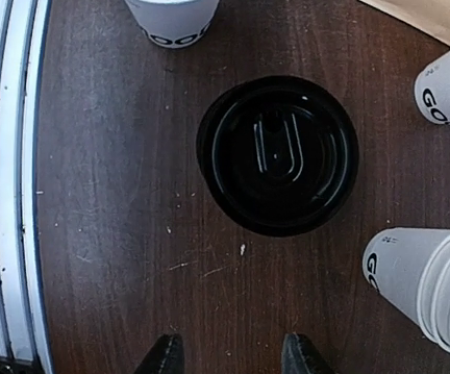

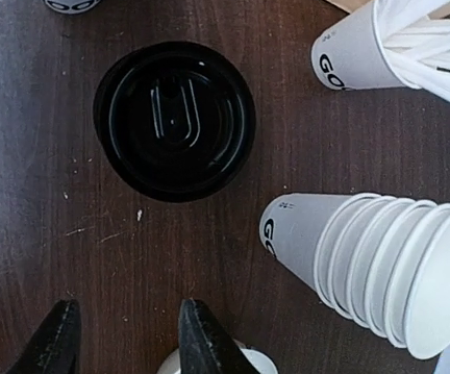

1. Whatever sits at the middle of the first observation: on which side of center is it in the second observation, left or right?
left
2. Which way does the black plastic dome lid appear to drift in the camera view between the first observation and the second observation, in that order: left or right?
left
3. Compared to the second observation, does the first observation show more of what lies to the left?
yes
